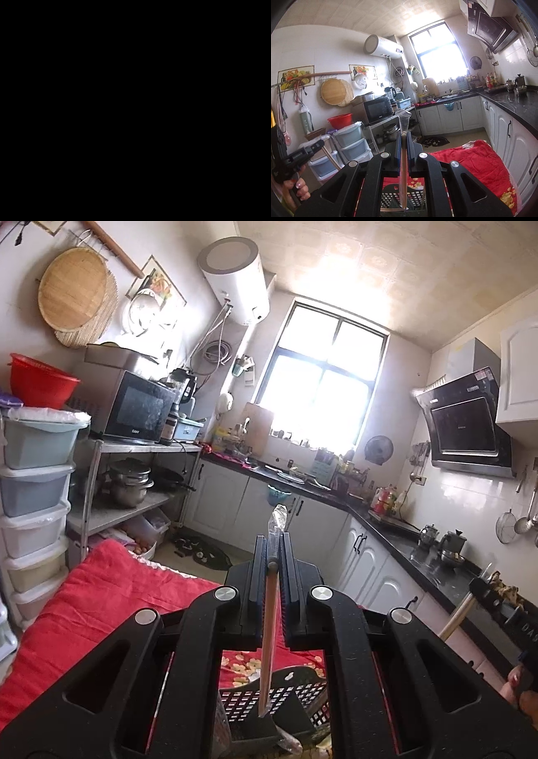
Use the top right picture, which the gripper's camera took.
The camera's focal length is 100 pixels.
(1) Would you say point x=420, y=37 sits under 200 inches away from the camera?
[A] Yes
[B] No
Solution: A
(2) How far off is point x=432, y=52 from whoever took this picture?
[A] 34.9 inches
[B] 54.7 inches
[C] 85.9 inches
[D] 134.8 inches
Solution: C
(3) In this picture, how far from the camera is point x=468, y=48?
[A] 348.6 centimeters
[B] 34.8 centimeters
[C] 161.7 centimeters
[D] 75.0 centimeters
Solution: C
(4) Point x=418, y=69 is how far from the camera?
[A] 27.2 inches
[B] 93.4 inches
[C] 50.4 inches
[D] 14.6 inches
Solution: B
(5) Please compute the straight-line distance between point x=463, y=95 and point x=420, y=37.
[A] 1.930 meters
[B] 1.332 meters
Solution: A
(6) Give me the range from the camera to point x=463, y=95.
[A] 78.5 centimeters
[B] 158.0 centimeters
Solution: B
